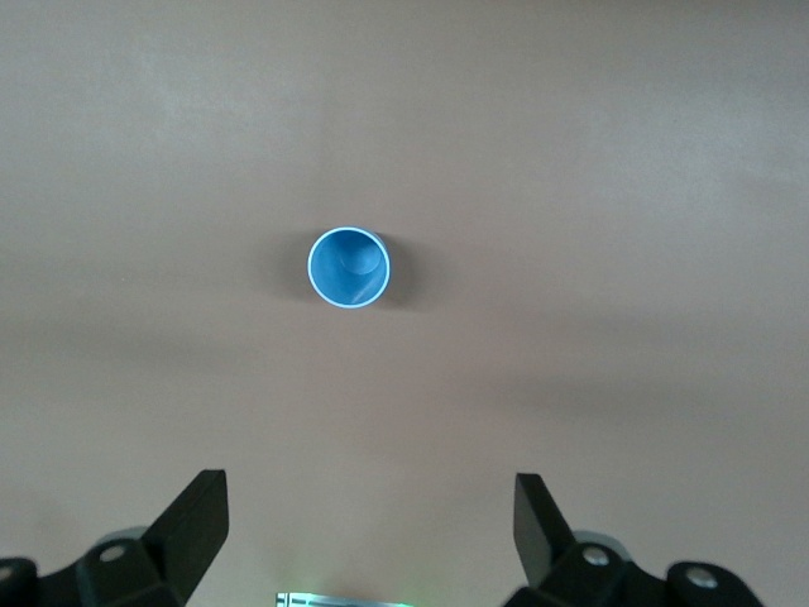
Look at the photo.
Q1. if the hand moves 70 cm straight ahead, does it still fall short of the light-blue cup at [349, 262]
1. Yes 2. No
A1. 2. No

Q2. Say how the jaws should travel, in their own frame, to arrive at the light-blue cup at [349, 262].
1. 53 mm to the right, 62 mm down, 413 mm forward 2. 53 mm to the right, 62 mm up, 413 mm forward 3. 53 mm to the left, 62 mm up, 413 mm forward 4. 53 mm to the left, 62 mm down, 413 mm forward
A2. 3. 53 mm to the left, 62 mm up, 413 mm forward

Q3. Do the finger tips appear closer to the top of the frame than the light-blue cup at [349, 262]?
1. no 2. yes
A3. 1. no

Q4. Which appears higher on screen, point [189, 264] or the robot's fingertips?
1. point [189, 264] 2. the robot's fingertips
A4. 1. point [189, 264]

